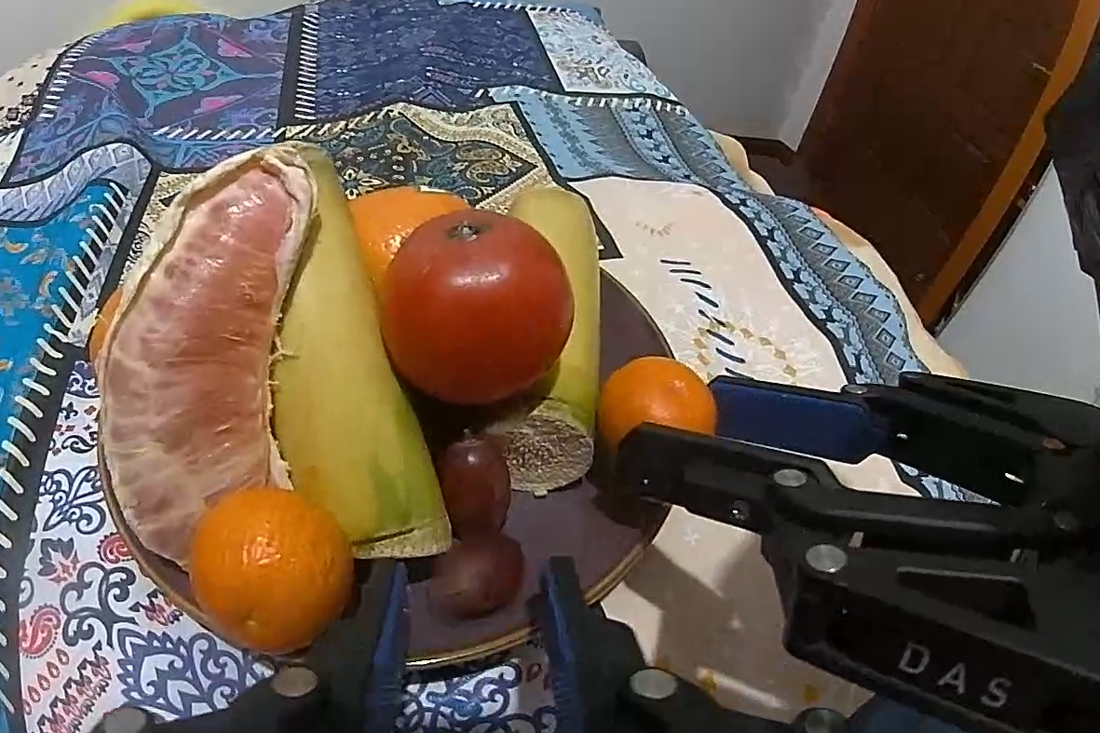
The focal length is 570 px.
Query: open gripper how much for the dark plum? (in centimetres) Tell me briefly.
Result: Something like 2.5 cm.
